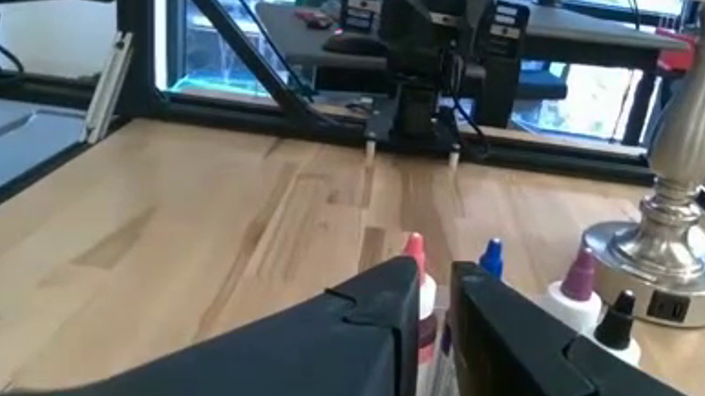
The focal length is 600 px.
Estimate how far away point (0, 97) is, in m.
0.768
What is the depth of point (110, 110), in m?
0.694
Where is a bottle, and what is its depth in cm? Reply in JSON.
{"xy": [574, 305], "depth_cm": 30.3}
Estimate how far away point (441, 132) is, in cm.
77.2
